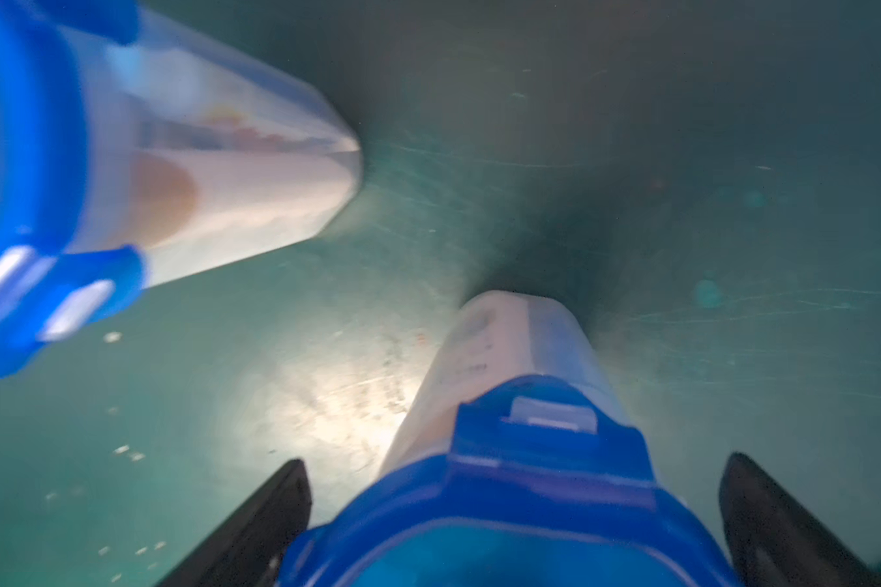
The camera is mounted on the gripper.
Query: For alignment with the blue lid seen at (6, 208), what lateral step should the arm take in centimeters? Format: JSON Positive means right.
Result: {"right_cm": -8.5}
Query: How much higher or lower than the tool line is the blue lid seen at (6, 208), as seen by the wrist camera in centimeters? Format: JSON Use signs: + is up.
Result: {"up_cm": 5.9}
